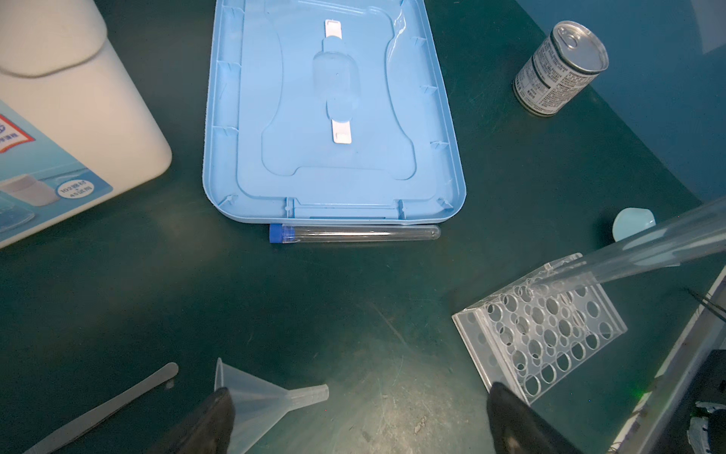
In a mirror-image copy of the picture, is the blue lid seen at (331, 140) farther right than the can seen at (568, 60)?
yes
The can seen at (568, 60) lands on which side, right or left, if the image is flipped side-to-side?
left
Would shifting the gripper to the left, as the camera sees it, shrink its sideways misalignment with the funnel seen at (263, 402)?
yes
If fog creeps into the image from the top edge, which of the can seen at (568, 60) or the blue lid seen at (331, 140) is swallowed first?
the can
By the rule that equal-sized things look smaller with distance, which of two equal-sized objects at these positions would seem smallest, the funnel seen at (263, 402) or the can seen at (568, 60)?
the can
